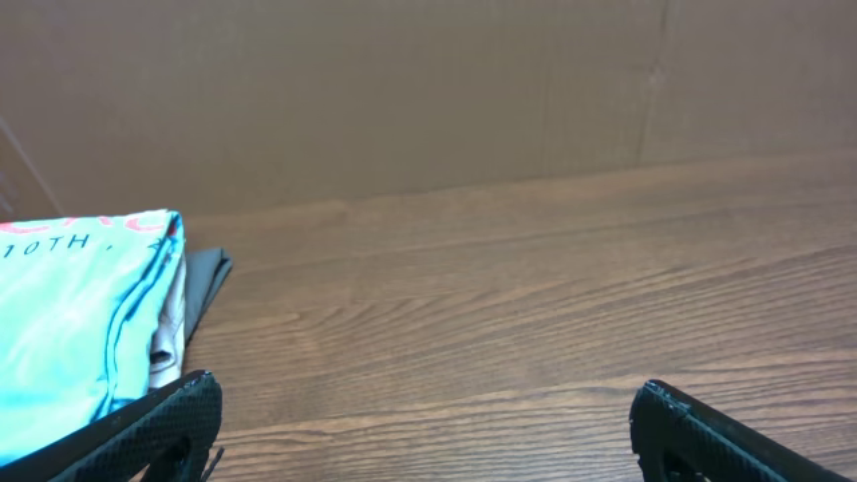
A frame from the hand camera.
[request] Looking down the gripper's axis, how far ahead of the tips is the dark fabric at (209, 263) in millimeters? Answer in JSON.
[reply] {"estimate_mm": 313}
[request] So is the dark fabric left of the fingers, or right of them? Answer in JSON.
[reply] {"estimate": "left"}
